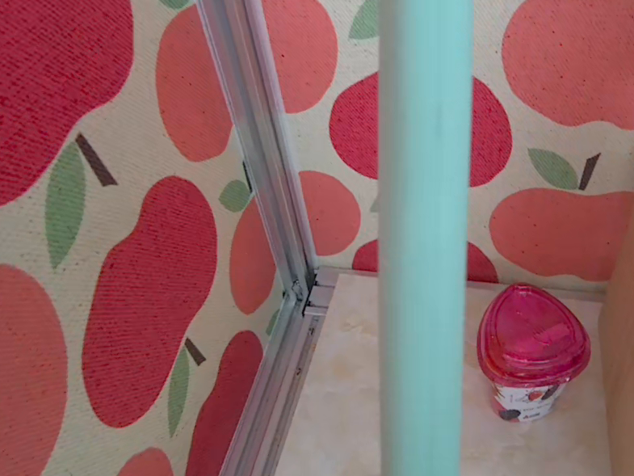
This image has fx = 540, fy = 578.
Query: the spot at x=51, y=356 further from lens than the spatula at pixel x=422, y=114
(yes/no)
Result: Yes
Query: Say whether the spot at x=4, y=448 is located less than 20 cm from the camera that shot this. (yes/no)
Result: No
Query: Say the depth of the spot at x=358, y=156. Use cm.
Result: Roughly 58.1 cm
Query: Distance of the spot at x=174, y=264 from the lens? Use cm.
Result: Roughly 48.4 cm
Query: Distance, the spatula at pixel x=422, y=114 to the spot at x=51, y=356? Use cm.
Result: Roughly 35.9 cm
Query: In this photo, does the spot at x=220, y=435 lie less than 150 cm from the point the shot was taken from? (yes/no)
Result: Yes
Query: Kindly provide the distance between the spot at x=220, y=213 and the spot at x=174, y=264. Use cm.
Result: Roughly 7.8 cm
